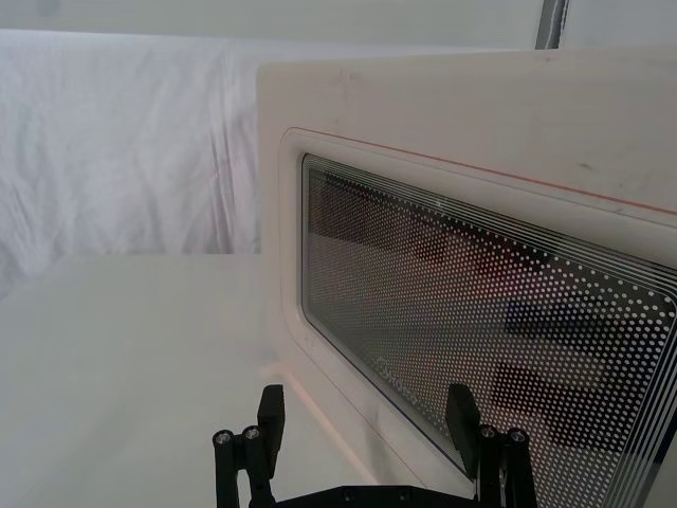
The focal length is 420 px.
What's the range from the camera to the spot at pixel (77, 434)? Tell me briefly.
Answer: 12.3 inches, roughly.
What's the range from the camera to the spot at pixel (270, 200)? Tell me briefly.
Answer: 12.5 inches, roughly.
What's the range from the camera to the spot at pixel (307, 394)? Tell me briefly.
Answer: 13.5 inches, roughly.
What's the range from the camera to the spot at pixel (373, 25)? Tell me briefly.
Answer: 31.9 inches, roughly.
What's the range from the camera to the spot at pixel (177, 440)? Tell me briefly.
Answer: 12.2 inches, roughly.
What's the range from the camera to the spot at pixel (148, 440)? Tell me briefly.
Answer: 12.2 inches, roughly.
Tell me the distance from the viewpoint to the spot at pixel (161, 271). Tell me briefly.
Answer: Its depth is about 22.3 inches.
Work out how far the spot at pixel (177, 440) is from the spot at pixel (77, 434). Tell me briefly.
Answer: My estimate is 3.0 inches.
